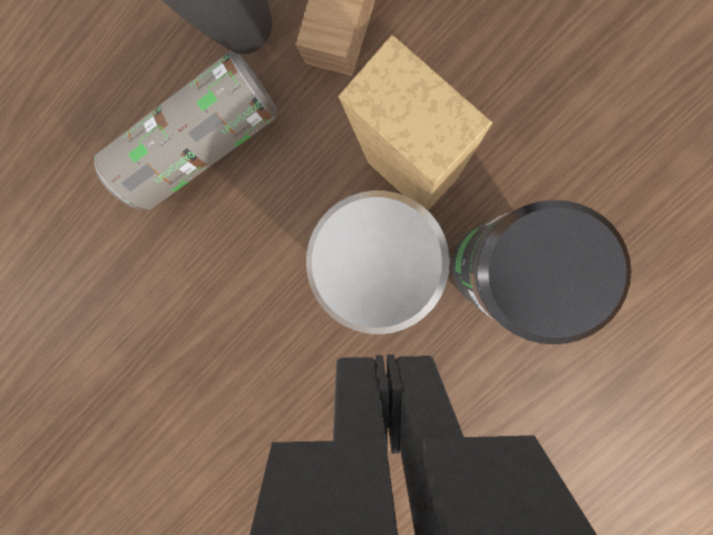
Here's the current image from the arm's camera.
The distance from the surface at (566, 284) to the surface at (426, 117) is 9.7 cm.
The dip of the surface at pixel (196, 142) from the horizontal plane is 46 degrees.
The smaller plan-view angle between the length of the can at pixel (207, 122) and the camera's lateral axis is 33 degrees.
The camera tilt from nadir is 8 degrees.
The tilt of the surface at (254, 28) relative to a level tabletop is 80 degrees.
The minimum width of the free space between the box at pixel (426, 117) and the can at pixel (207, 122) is 7.5 cm.
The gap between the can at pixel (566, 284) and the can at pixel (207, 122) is 16.7 cm.
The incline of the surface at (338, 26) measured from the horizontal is 0 degrees.
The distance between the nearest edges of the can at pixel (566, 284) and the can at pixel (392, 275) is 1.2 cm.
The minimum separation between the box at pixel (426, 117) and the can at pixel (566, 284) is 3.3 cm.
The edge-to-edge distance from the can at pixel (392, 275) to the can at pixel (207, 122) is 9.9 cm.
